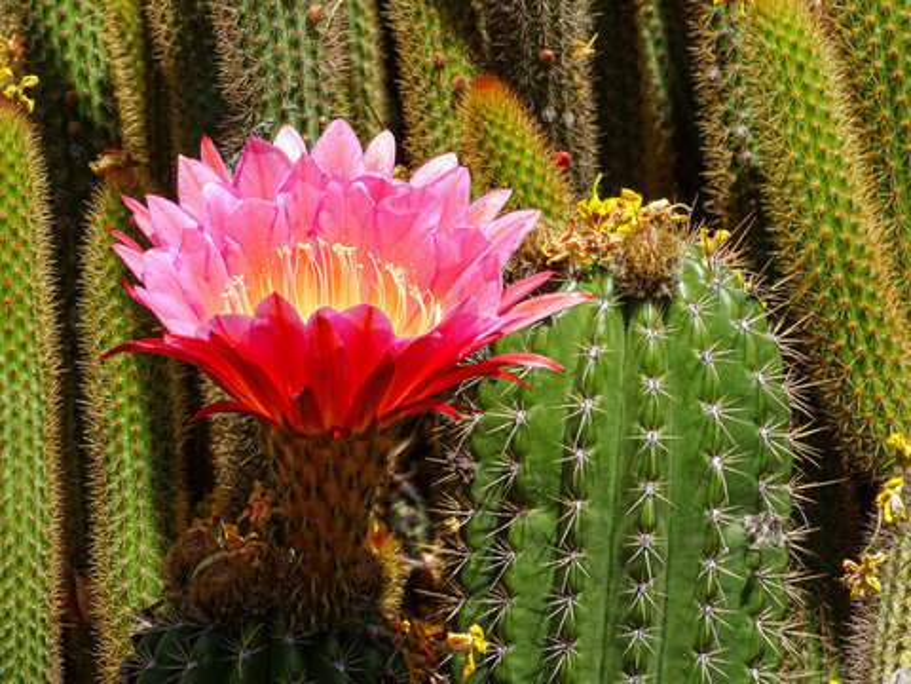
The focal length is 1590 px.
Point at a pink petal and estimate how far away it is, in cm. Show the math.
Pixel: (541, 308)
Endpoints: (501, 327), (591, 293)
Apparent span = sqrt((591 - 501)**2 + (327 - 293)**2) = 96 px
Physical span ~ 2.6 cm
Depth = focal length * physical span / apparent span = 1590 * 2.6 / 96 = 43.1 cm
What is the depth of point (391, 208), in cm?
42.2
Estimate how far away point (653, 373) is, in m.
0.489
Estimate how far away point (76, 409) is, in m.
0.633
